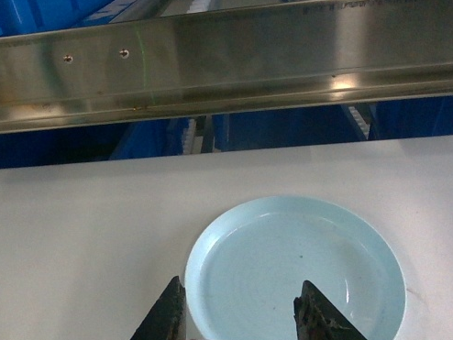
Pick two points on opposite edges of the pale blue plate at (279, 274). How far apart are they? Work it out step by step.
True size ~ 18.6 cm
Edge pixels: (184, 274), (402, 274)
Size in pixels = 402 - 184 = 218 px
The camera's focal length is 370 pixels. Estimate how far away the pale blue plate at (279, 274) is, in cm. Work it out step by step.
Distance from the camera = focal length * true size / size in pixels = 370 * 18.6 / 218 = 31.6 cm
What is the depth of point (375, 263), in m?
0.327
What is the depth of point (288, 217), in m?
0.379
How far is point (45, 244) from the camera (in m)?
0.402
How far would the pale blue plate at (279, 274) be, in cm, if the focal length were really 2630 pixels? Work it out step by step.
Distance from the camera = focal length * true size / size in pixels = 2630 * 18.6 / 218 = 224.4 cm
